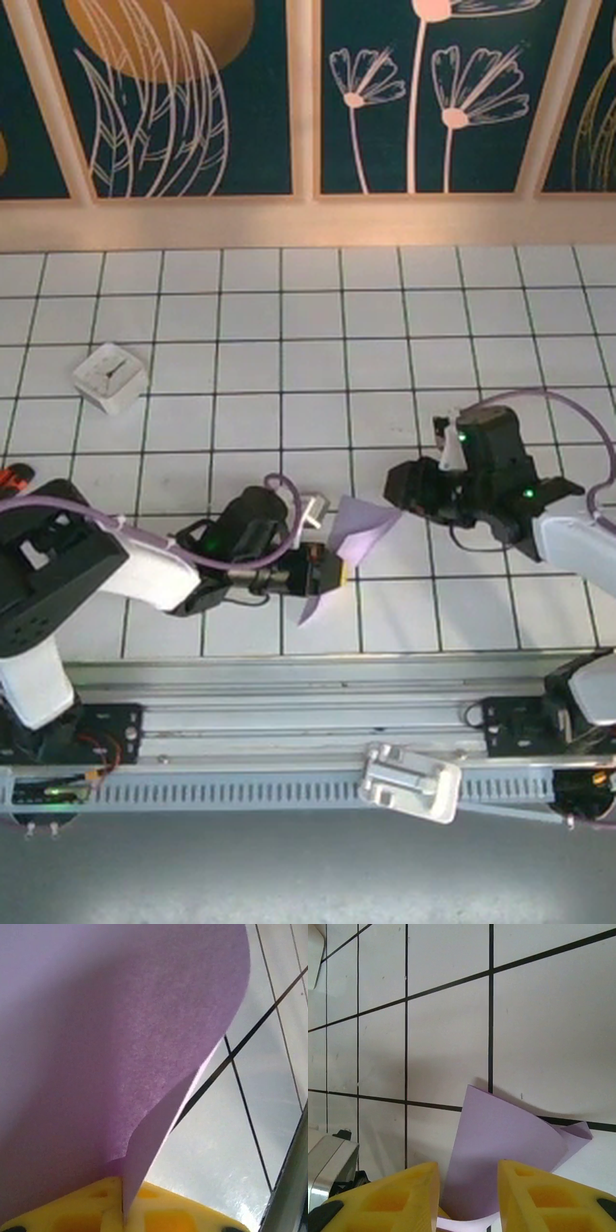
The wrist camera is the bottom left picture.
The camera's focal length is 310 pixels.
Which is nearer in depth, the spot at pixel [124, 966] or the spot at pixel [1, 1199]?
the spot at pixel [1, 1199]

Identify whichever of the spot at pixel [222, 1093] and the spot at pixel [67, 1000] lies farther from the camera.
the spot at pixel [222, 1093]

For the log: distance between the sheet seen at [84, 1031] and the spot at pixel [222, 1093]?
10 cm

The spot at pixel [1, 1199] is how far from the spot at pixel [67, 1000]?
6 cm

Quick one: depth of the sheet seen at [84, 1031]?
9 cm

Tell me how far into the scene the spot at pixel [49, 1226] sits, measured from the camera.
6 cm

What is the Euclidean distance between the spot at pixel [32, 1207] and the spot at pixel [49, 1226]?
2 cm

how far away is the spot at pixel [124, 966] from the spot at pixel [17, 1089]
5 cm

